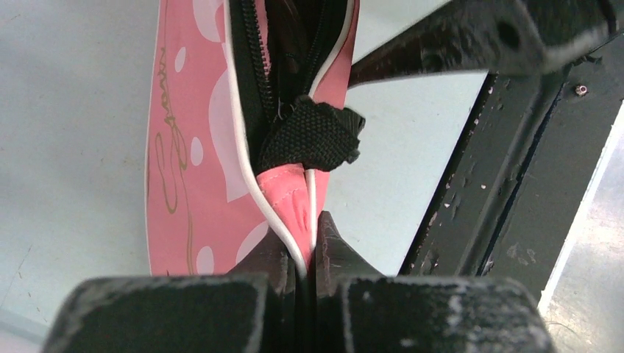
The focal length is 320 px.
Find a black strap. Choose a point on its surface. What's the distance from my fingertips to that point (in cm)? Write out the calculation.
Where the fingertips would meet: at (309, 214), depth ~ 14.9 cm
Black strap: at (313, 140), depth ~ 9.4 cm
Ahead = object depth - fingertip depth = 9.4 - 14.9 = -5.5 cm
Right of the fingertips ~ 0.2 cm
Down from the fingertips ~ -2.9 cm
Total distance = sqrt(ahead**2 + right**2 + down**2) = sqrt((-5.5)**2 + 0.2**2 + (-2.9)**2) = 6.2 cm
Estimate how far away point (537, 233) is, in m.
0.287
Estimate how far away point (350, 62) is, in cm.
12.1
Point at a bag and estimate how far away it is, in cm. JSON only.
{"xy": [252, 129], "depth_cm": 9.6}
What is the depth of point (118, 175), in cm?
28.6
